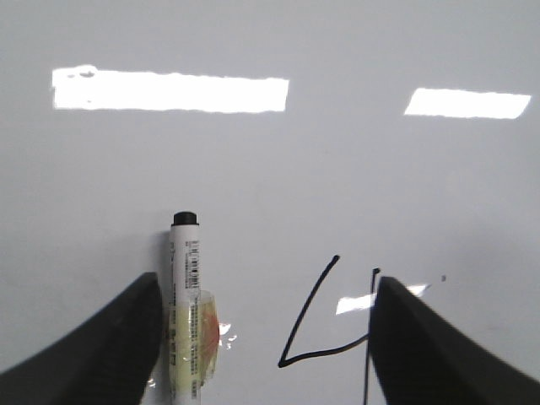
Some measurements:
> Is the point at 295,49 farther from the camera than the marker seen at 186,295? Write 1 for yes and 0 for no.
1
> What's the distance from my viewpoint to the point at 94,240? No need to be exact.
23 centimetres
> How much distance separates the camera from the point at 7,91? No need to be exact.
22 centimetres
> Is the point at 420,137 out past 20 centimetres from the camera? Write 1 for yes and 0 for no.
1
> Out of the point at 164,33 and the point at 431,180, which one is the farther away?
the point at 431,180
